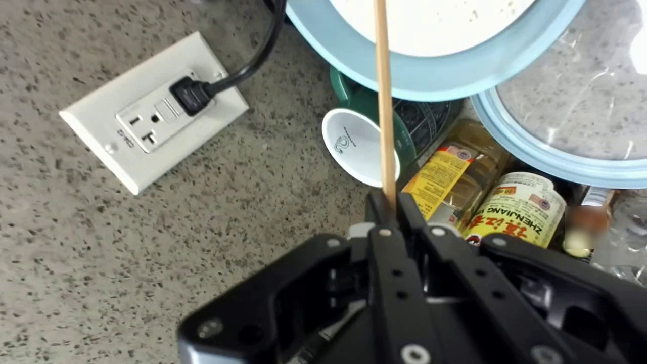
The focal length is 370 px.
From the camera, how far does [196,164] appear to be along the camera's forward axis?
290 millimetres

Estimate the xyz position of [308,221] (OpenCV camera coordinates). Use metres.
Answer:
(-0.017, 0.038, 0.370)

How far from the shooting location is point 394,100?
1.020 feet

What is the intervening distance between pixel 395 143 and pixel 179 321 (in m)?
0.224

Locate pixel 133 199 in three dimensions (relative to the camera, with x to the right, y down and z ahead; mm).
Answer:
(-137, 12, 264)

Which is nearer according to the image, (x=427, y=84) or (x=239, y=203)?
(x=427, y=84)

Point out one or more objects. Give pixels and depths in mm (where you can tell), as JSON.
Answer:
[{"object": "wall outlet", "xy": [151, 110], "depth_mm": 262}, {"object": "green mug", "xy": [404, 136], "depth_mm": 312}, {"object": "thin wooden chopstick", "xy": [383, 101]}]

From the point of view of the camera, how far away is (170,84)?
0.269 metres

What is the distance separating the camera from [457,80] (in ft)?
0.794

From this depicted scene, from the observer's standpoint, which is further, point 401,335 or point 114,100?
point 114,100

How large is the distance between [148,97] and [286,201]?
0.146 m

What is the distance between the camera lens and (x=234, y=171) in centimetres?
31.1

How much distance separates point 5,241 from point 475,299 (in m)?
0.264

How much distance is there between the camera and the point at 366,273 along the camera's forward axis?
0.390 feet

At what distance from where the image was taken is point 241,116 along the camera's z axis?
1.026 feet

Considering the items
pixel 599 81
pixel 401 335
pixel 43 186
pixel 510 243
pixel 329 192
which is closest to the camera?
pixel 401 335

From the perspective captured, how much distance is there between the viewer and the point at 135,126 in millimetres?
257

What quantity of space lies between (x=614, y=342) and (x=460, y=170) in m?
0.245
